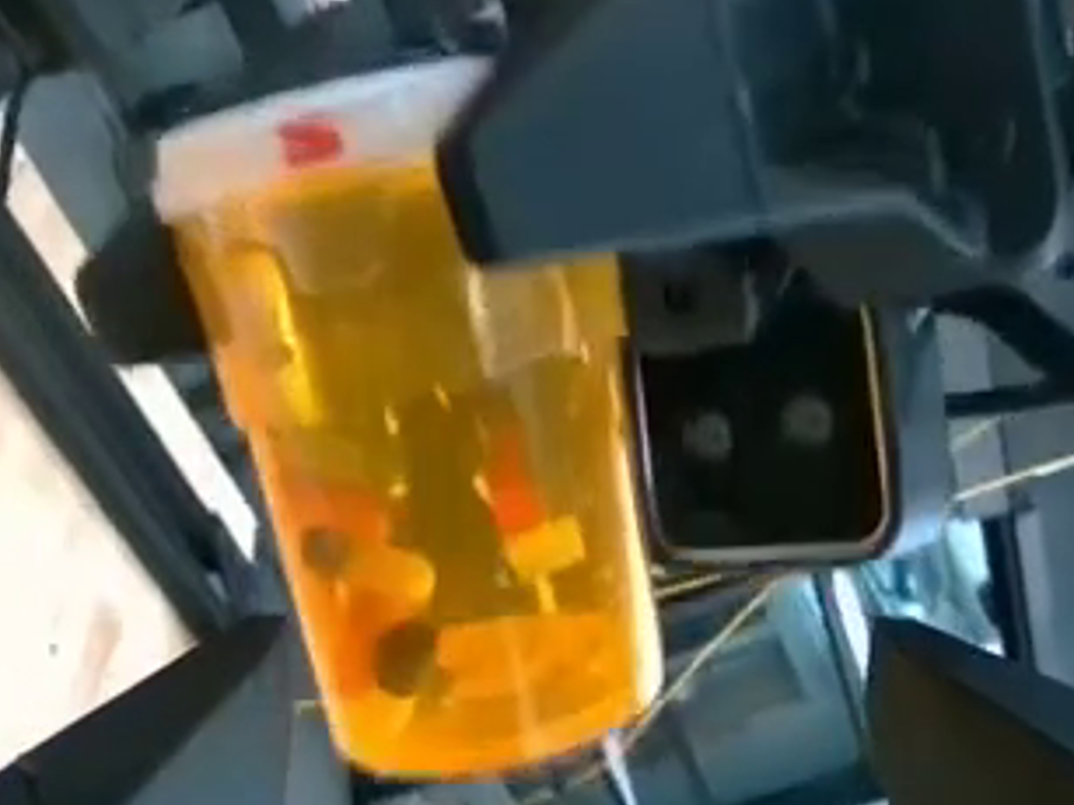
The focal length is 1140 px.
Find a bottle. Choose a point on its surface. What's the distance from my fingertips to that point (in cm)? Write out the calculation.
Where the fingertips would meet: at (600, 657), depth ≈ 10.9 cm
Bottle: at (439, 498), depth ≈ 11.4 cm
Ahead = object depth - fingertip depth = 11.4 - 10.9 = 0.5 cm
Right of the fingertips ≈ -1.6 cm
Down from the fingertips ≈ -1.5 cm
Total distance = √(ahead² + right² + down²) = √(0.5² + (-1.6)² + (-1.5)²) = 2.2 cm
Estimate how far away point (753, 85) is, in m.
0.114
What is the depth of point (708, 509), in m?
0.197
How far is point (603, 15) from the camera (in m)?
0.101
